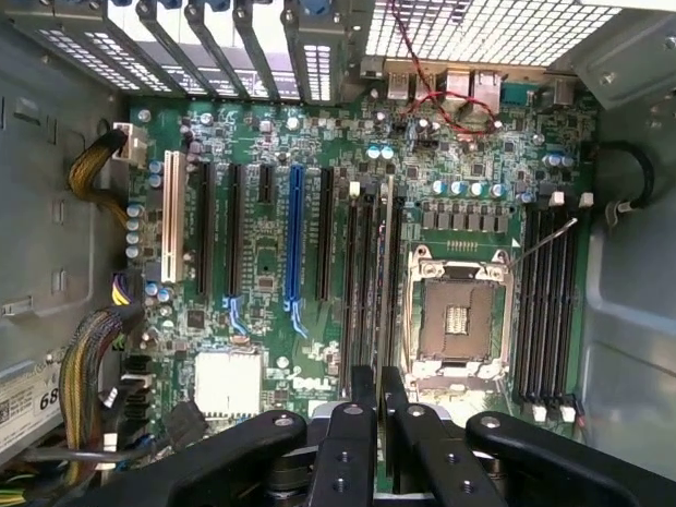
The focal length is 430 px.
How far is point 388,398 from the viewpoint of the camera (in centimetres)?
12.7

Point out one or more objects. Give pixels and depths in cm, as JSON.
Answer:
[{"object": "ram", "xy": [388, 264], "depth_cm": 29.6}, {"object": "empty processor socket", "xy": [456, 318], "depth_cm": 30.1}, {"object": "motherboard", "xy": [472, 155], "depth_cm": 29.6}]

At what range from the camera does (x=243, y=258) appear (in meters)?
0.298

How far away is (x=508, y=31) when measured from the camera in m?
0.213

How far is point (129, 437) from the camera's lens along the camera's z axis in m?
0.281

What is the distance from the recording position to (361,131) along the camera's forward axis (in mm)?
295

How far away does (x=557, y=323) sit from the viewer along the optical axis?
11.89 inches

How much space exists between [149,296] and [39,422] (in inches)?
3.70

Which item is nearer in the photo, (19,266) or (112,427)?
(19,266)

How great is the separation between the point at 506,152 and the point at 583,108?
0.207ft

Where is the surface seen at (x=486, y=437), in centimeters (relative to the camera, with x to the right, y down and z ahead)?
(3.5, 4.3, 9.9)

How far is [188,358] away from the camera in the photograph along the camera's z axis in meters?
0.301

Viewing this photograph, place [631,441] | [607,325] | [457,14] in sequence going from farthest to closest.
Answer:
[607,325], [631,441], [457,14]

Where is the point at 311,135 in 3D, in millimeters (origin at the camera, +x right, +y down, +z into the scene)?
(-18, -81, 295)

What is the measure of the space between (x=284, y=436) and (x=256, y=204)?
21.7cm

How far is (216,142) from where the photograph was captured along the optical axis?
294 millimetres

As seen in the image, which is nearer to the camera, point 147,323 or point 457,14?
point 457,14

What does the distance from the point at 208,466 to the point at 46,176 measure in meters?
0.205
